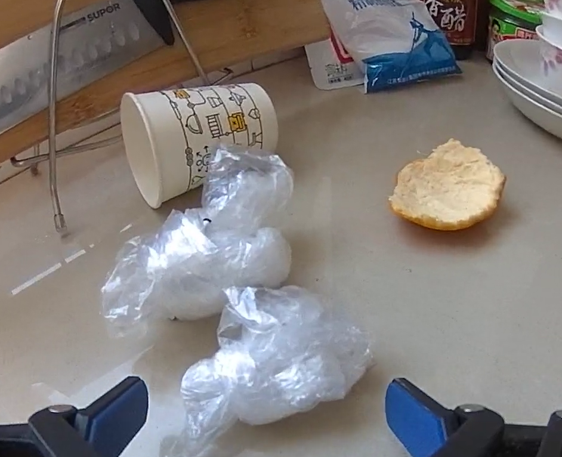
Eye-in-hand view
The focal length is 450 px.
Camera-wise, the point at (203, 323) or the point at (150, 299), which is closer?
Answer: The point at (150, 299)
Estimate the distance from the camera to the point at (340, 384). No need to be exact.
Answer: Approx. 15 centimeters
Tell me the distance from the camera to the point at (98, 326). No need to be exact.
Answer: Approx. 20 centimeters
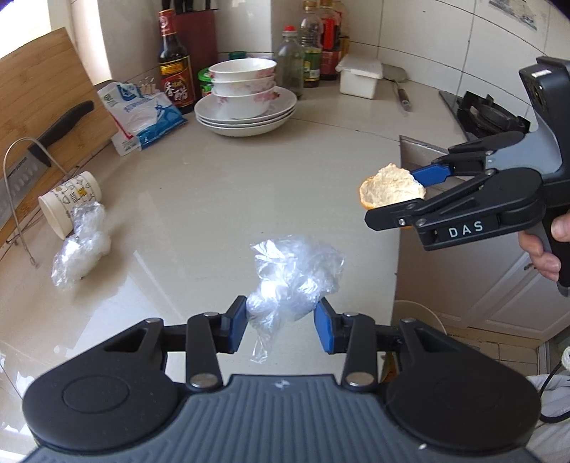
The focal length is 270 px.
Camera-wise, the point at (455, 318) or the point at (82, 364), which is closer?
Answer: The point at (82, 364)
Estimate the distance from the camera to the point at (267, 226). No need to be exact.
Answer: Approx. 29 centimeters
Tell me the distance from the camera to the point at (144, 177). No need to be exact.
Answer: Approx. 35 centimeters
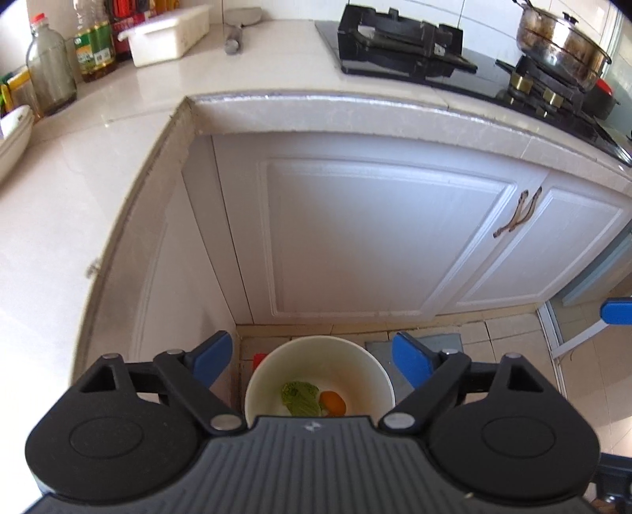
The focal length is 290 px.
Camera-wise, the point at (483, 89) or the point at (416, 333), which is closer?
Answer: The point at (483, 89)
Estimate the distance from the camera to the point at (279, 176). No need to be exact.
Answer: Approx. 42 centimeters
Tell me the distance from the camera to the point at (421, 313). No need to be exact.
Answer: Approx. 89 centimeters
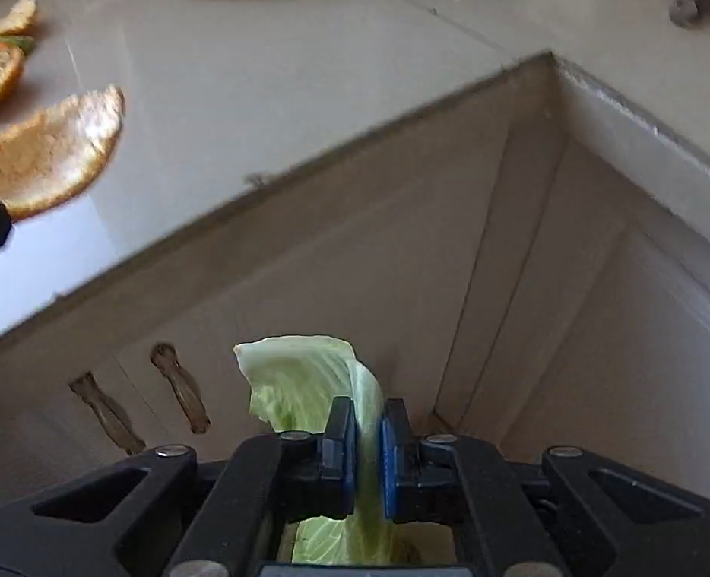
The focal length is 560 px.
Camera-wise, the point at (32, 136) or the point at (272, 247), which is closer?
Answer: The point at (32, 136)
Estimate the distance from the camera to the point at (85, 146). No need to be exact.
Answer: Approx. 16 centimeters
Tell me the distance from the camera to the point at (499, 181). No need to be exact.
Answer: Approx. 53 centimeters
